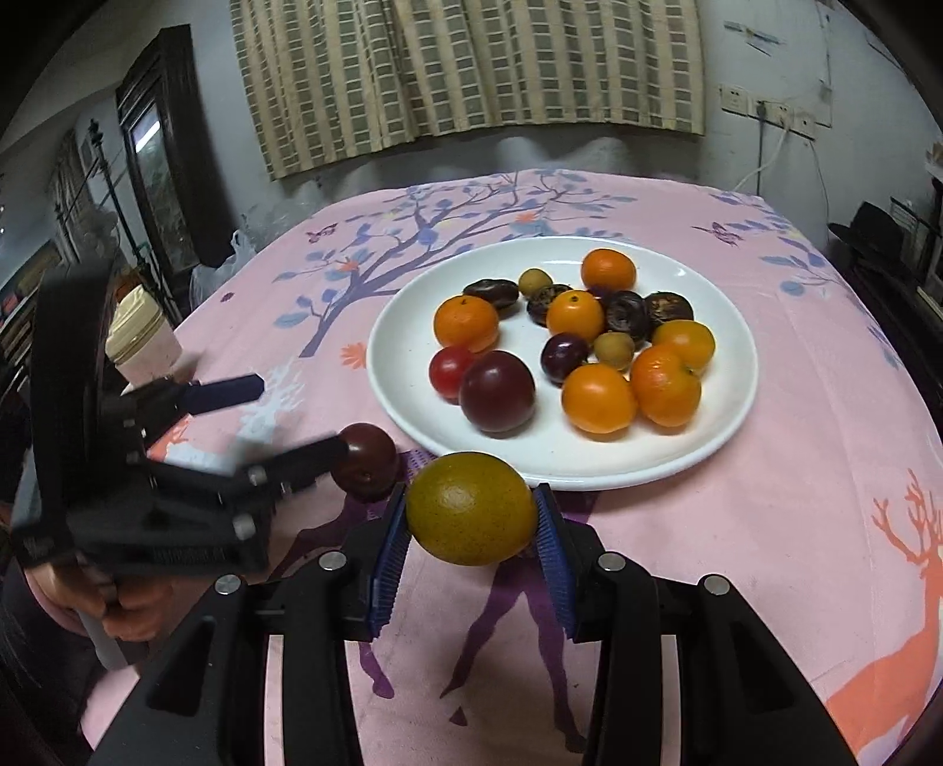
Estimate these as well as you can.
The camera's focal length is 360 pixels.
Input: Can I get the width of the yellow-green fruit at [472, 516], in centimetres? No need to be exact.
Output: 4 centimeters
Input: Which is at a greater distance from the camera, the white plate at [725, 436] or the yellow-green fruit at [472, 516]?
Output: The white plate
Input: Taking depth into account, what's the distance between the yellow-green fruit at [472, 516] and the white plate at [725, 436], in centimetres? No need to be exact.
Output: 12 centimeters
